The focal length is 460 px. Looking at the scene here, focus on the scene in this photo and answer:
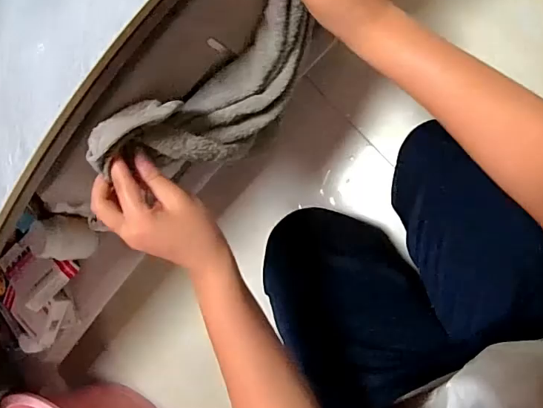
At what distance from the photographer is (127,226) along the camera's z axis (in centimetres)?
34.3

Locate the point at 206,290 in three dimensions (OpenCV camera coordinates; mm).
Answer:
(-55, 70, 365)

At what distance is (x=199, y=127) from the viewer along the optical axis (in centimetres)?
40.6

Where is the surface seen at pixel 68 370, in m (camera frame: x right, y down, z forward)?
(-0.427, 0.343, 0.823)

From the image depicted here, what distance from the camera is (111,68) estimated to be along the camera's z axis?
315 millimetres

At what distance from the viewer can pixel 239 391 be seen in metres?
0.367

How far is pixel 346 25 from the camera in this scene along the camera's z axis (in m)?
0.327

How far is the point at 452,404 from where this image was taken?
264mm

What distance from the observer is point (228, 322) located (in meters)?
0.366

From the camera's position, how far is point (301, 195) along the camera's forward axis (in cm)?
69.3

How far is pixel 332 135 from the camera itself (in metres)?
0.699
